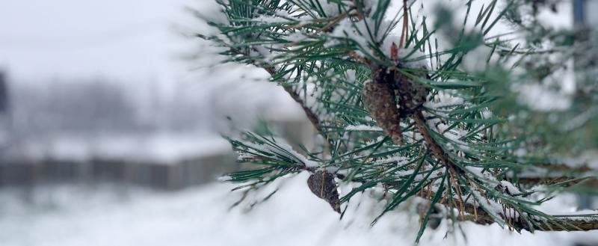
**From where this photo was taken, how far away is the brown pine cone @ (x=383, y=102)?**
37.2 centimetres

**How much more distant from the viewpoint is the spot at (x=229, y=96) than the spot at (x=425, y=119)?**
10.5 centimetres

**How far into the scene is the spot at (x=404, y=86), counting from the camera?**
37.1 centimetres

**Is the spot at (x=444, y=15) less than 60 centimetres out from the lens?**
Yes

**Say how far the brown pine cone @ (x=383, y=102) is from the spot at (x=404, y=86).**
1.6 centimetres

